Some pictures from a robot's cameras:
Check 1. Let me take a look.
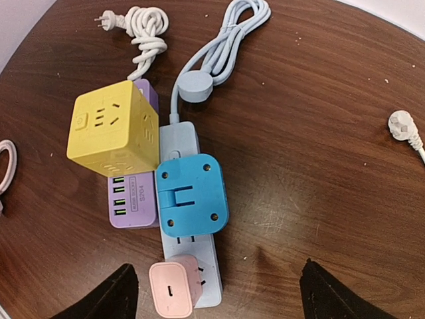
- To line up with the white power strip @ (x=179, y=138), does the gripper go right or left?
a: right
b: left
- b
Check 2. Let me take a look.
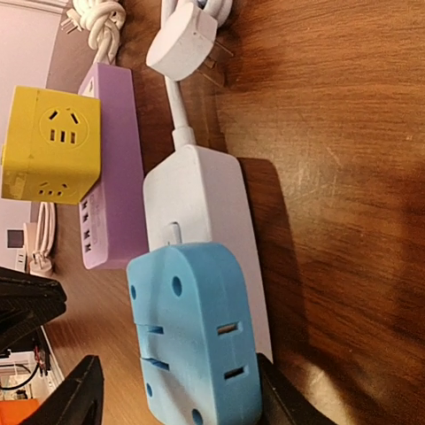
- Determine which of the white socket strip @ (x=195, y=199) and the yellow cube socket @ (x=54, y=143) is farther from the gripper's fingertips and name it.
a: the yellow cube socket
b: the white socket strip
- a
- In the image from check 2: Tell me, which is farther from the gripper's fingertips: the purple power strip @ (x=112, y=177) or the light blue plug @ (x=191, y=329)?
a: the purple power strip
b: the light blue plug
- a
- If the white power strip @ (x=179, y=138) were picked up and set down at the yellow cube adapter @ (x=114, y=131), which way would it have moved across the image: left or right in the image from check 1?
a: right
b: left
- b
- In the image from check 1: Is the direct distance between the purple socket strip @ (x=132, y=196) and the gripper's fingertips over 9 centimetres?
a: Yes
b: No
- a
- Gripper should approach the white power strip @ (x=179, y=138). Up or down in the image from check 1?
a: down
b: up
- b
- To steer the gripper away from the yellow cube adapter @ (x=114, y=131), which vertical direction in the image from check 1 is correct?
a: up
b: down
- b
